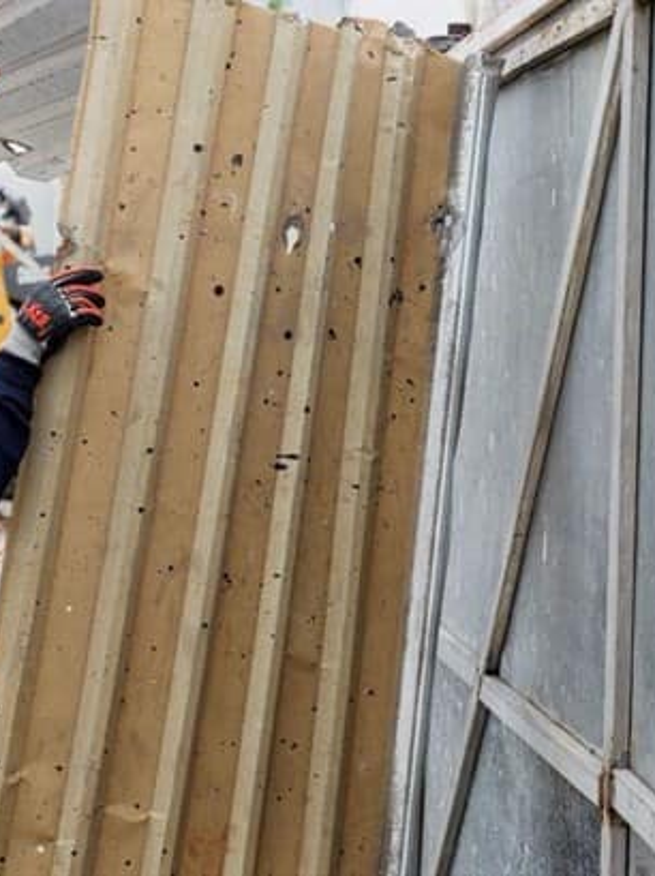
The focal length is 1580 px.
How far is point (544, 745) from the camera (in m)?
2.781
